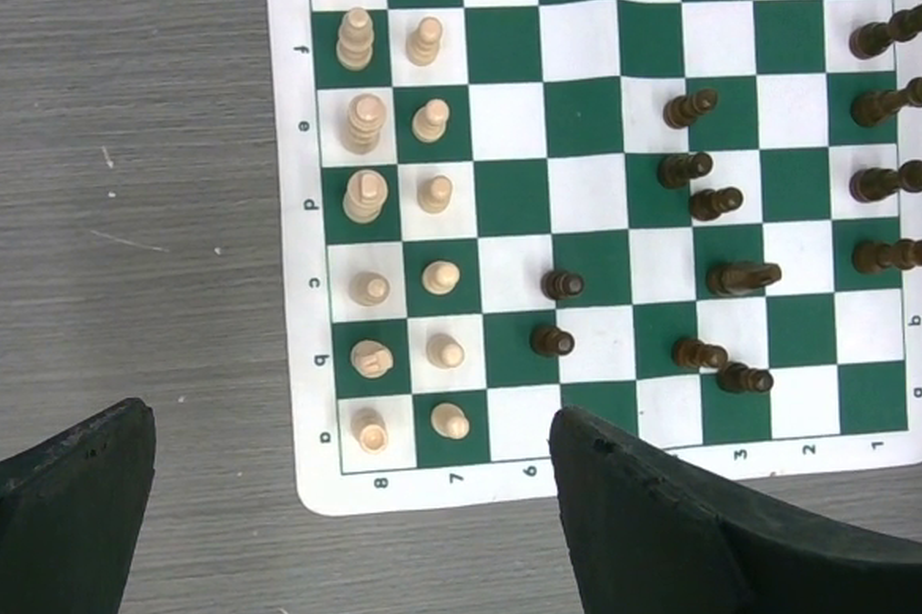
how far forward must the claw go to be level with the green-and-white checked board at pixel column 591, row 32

24.3cm

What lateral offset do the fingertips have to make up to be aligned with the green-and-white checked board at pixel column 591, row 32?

Right 11.5cm

